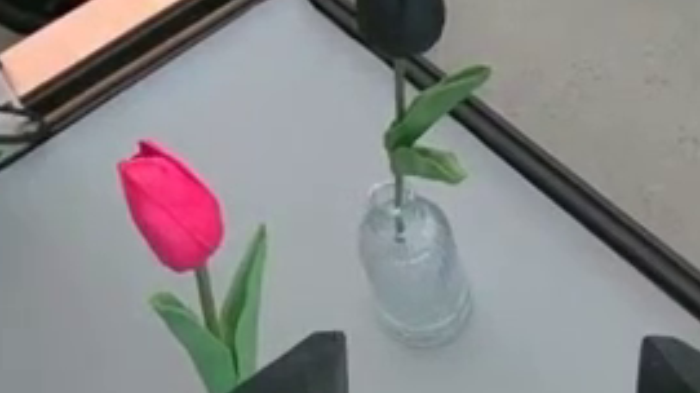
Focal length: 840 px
Which of the long leaf located at column 435, row 102 and the narrower leaf located at column 241, row 308 is the camera farther from? the long leaf
How far is the red tulip located at column 171, row 202 from where the picture was taken? 278 mm
Please estimate the real-world length of the red tulip located at column 171, row 202, taking its longest visible dimension. 43 mm
Let's figure out how wide the red tulip located at column 171, row 202 is. 25 mm
